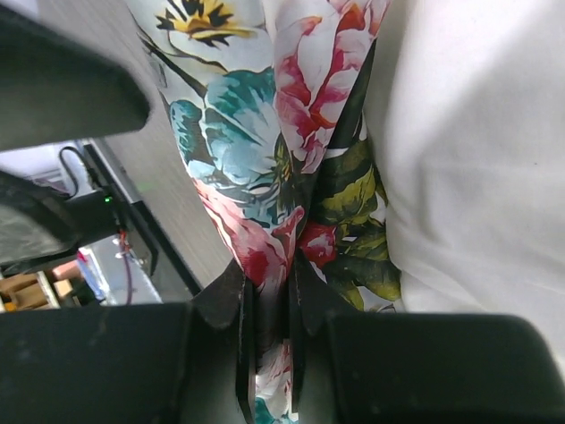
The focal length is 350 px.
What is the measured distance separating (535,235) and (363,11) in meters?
0.087

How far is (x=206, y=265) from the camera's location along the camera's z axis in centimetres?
32.7

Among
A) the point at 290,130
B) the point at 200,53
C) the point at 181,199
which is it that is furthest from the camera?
the point at 181,199

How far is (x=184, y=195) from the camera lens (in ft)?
1.013

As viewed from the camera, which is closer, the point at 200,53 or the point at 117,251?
the point at 200,53

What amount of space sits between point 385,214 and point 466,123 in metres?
0.051

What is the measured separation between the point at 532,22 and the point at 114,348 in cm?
12.1

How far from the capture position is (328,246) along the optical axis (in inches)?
5.65

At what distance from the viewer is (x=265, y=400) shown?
0.398 feet

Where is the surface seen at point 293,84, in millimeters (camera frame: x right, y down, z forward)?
(3, -34, 92)

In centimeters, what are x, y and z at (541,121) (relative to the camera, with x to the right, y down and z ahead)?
(7.4, -2.6, 9.9)

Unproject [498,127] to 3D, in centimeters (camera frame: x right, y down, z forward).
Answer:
(6.7, -2.6, 10.8)

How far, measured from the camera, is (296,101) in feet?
0.311

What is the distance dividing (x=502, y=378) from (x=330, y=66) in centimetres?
8.4

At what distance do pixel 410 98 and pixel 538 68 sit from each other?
3.9 centimetres

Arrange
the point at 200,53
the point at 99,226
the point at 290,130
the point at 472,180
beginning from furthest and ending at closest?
the point at 99,226 → the point at 472,180 → the point at 290,130 → the point at 200,53

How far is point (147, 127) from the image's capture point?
1.035 feet

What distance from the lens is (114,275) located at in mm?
692

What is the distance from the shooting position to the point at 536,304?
118mm

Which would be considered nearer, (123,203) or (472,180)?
(472,180)

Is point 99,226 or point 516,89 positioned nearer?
point 516,89

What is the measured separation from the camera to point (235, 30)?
70mm

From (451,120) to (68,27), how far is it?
427 millimetres
